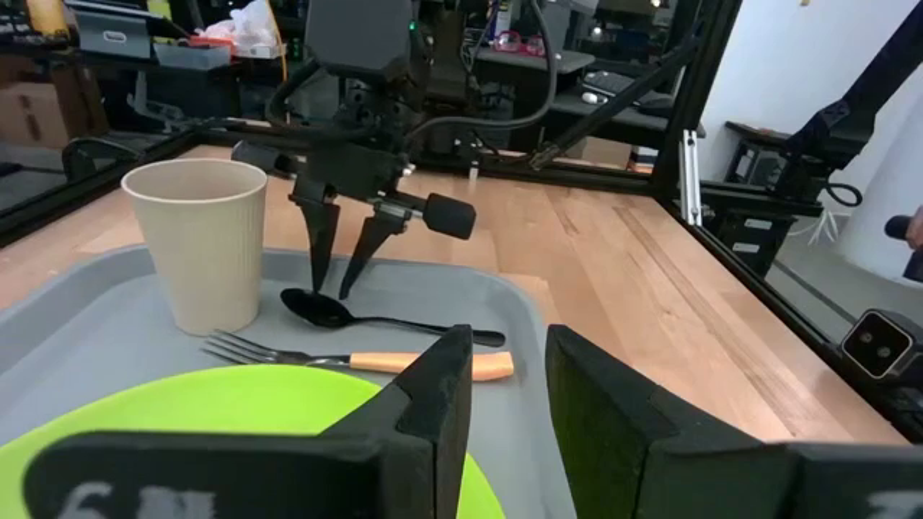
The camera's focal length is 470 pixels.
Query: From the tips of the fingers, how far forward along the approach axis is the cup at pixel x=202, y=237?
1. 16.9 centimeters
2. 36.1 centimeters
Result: 1
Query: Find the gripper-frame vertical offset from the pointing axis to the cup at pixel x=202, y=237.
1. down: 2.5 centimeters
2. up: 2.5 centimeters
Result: 1
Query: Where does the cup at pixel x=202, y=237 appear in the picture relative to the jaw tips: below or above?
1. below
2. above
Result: 2
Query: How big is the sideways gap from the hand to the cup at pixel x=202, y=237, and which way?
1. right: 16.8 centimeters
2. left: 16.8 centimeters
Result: 2
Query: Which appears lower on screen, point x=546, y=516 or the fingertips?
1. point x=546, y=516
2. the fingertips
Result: 1
